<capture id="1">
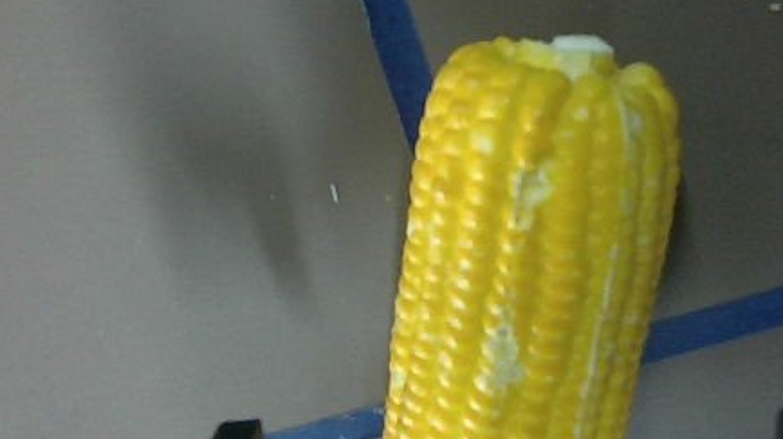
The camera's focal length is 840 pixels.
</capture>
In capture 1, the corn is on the right.
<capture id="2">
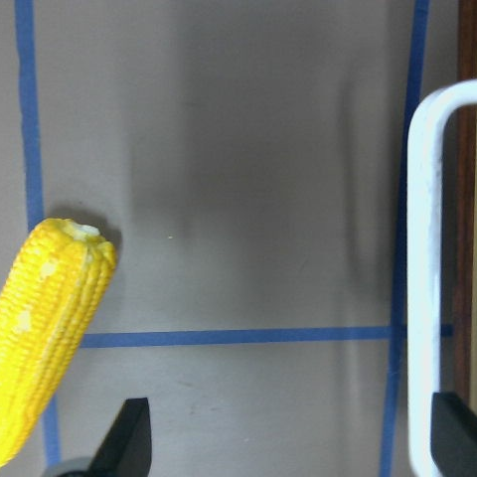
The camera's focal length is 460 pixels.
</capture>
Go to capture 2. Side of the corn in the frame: left.
